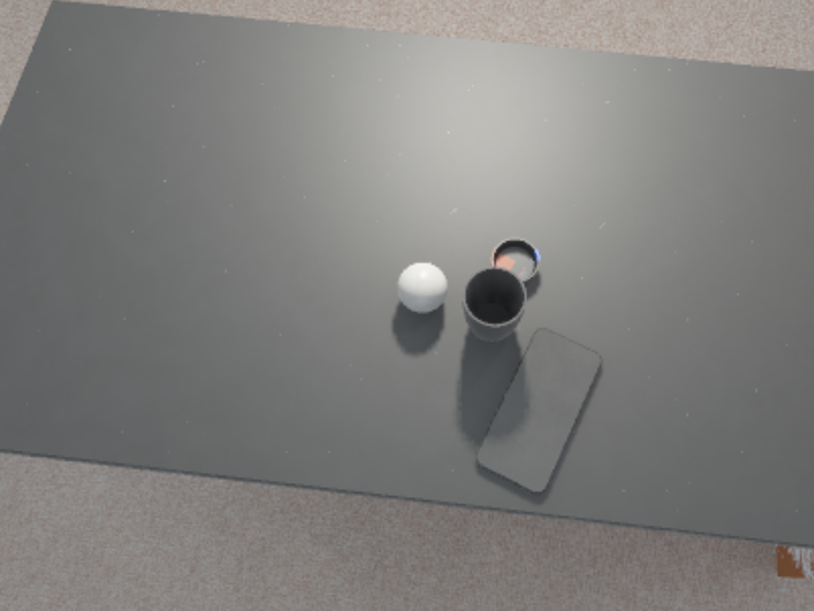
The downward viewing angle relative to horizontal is 70 degrees.
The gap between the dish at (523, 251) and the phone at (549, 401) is 5 centimetres.
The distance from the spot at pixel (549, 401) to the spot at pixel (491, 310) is 12 centimetres.
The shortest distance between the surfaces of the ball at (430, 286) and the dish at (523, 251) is 5 centimetres.
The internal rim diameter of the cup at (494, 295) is 6 centimetres.
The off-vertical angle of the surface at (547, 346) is 90 degrees.
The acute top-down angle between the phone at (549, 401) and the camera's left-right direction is 62 degrees.
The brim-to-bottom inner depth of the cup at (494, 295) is 8 centimetres.
